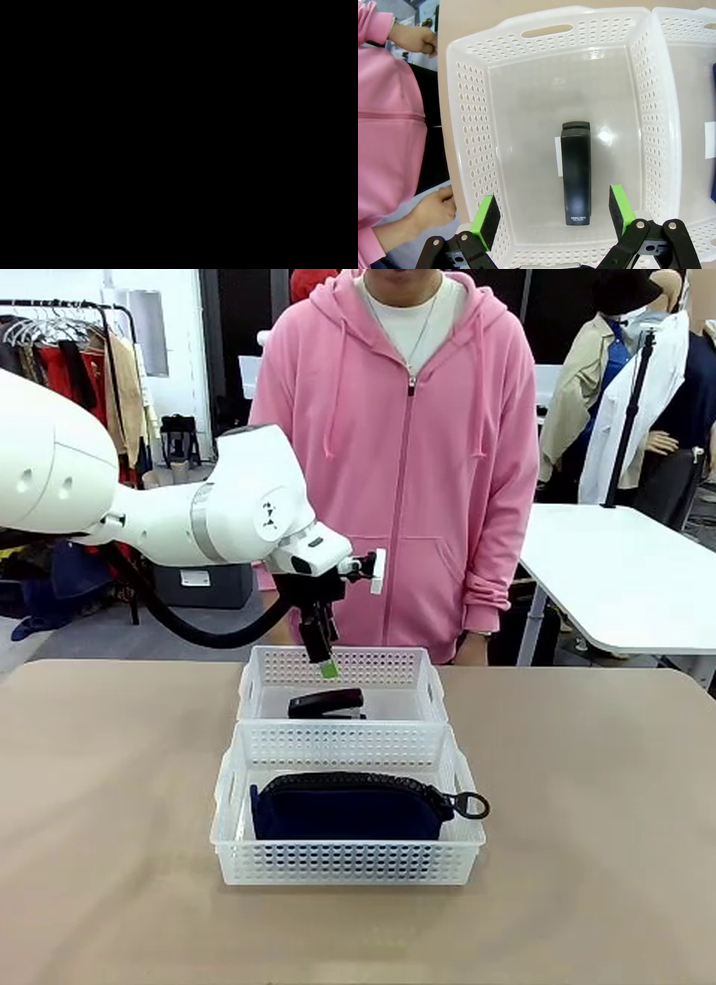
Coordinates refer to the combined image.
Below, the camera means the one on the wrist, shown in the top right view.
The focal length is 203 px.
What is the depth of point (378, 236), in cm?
26.0
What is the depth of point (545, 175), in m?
0.256
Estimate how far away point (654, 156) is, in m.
0.195
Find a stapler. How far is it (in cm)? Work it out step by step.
Location: (575, 174)
Edge pixels: (562, 173), (590, 173)
Size in pixels = 590 - 562 = 28 px
Actual size ≈ 2.9 cm
Distance = focal length × actual size / size in pixels = 203 × 2.9 / 28 = 21.0 cm
